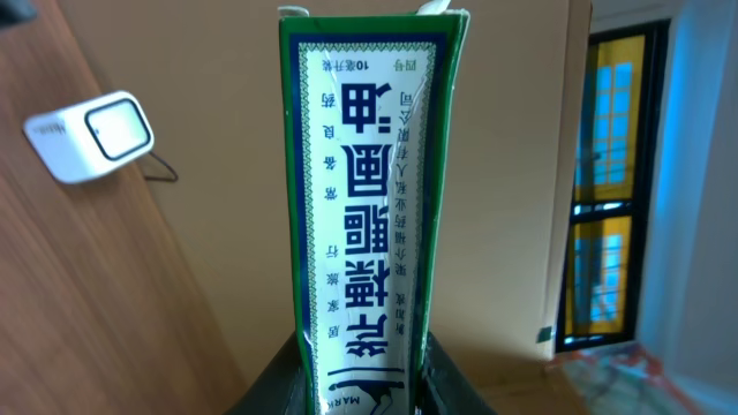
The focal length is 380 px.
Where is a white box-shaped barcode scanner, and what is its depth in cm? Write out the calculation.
Position in the image: (93, 136)
Edge pixels: (80, 104), (101, 175)
Size in the image = sqrt((101 - 80)^2 + (175 - 104)^2) = 74 px
Actual size ≈ 9.2 cm
Distance = focal length * actual size / size in the image = 380 * 9.2 / 74 = 47.2 cm
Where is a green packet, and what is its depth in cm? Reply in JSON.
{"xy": [370, 67], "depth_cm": 6.1}
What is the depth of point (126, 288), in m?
0.578
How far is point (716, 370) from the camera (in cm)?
198.7
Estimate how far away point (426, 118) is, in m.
0.064
